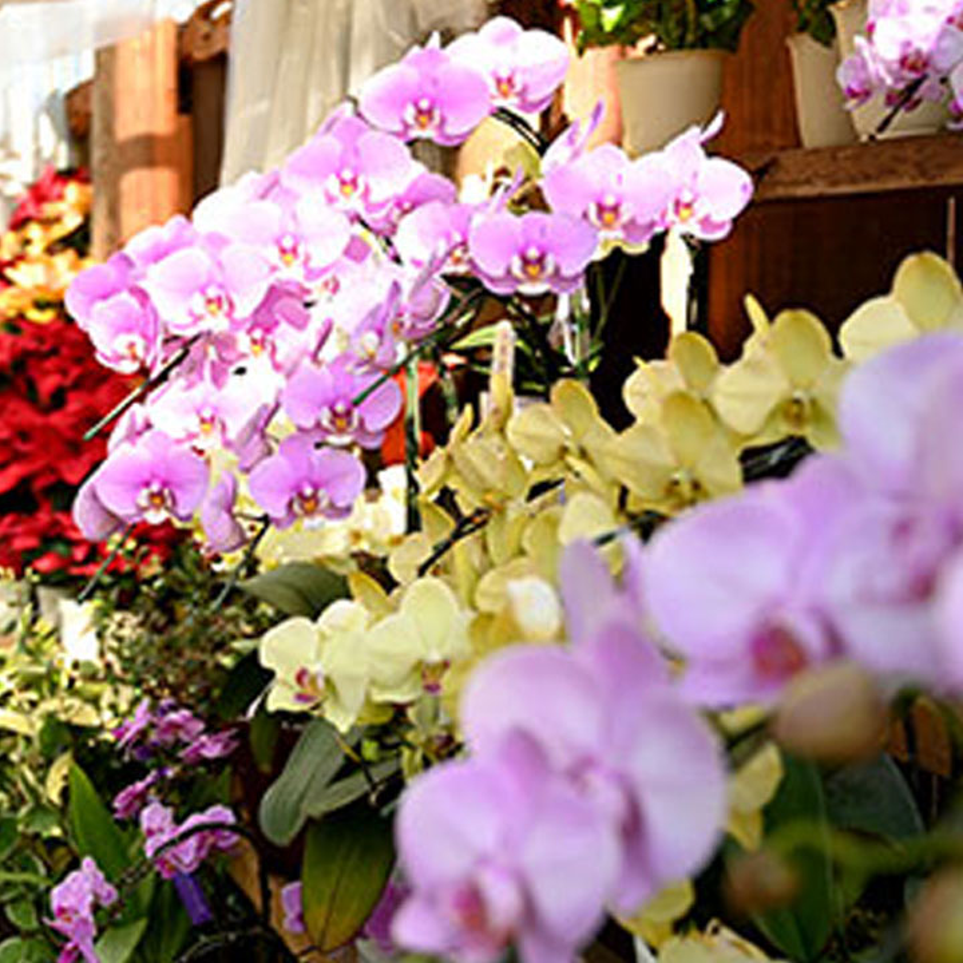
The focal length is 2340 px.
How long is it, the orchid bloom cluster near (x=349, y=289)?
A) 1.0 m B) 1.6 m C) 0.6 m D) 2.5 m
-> C
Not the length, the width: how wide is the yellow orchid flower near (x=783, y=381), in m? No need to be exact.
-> 0.1 m.
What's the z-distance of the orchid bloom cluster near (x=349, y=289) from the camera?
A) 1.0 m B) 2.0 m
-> B
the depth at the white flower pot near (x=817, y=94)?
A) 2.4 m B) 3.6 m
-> A
